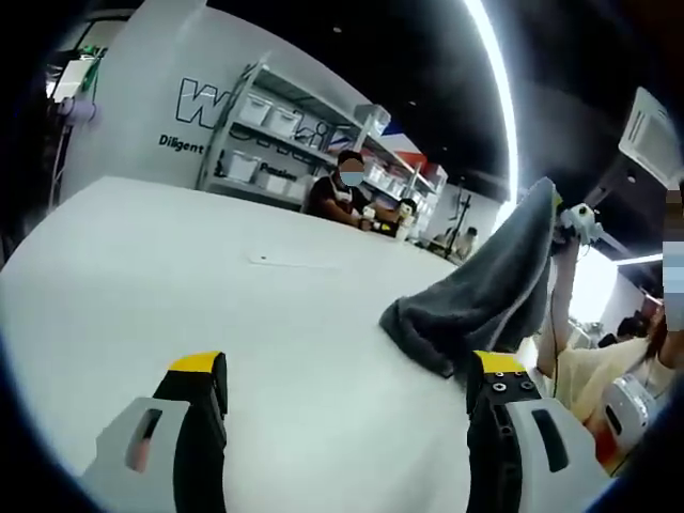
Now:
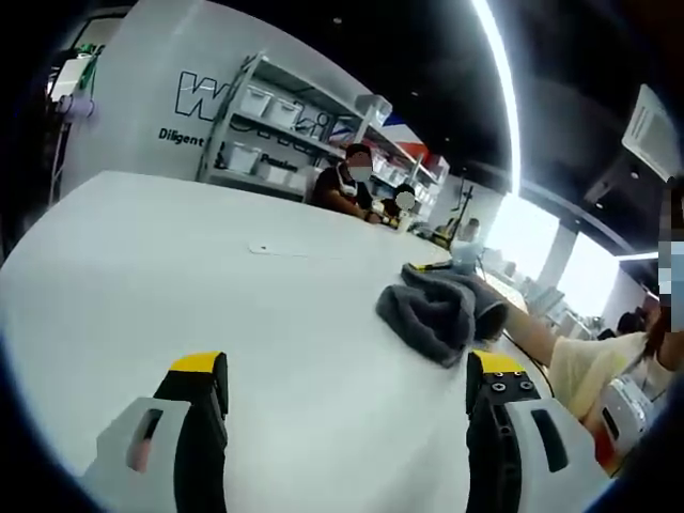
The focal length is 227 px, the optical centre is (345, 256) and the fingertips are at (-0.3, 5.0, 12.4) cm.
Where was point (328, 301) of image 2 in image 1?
[330, 314]
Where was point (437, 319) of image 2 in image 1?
[438, 331]
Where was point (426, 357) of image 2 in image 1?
[427, 369]
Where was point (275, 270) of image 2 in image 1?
[275, 281]
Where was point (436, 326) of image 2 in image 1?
[436, 338]
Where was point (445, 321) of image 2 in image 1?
[446, 332]
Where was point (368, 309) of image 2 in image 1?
[369, 322]
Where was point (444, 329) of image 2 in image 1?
[445, 341]
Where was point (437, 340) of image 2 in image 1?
[437, 352]
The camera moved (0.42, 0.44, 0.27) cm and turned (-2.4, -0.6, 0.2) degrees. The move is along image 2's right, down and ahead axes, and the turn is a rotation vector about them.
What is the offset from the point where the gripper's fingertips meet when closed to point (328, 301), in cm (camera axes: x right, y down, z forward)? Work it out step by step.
In image 1: (330, 314)
Lens distortion: small
Corrected for the turn = (330, 314) rotated by (2.4, 0.6, -0.2) degrees = (333, 304)
Parallax in x = 333 - 328 = 5 px, too small to triangulate
Depth: about 31.4 cm
Right of the camera = (x - centre x) * depth / focal length = (328 - 345) * 31.4 / 227 = -2.4 cm
Down from the camera = (y - centre y) * depth / focal length = (301 - 256) * 31.4 / 227 = 6.2 cm
From the fingertips = (right, down, depth) - fingertips = (-2.4, 6.2, 31.4) - (-0.3, 5.0, 12.4) = (-2.1, 1.2, 19.0) cm
Between the fingers? no
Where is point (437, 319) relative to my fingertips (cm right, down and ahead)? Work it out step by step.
In image 1: (438, 331)
Lens distortion: small
Corrected for the turn = (438, 331) rotated by (2.4, 0.6, -0.2) degrees = (440, 321)
Parallax in x = 440 - 437 = 3 px, too small to triangulate
Depth: about 29.5 cm
Right of the camera: about 13.1 cm
Down from the camera: about 8.8 cm
From the fingertips = (right, down, depth) - fingertips = (13.1, 8.8, 29.5) - (-0.3, 5.0, 12.4) = (13.4, 3.8, 17.1) cm
Between the fingers? no
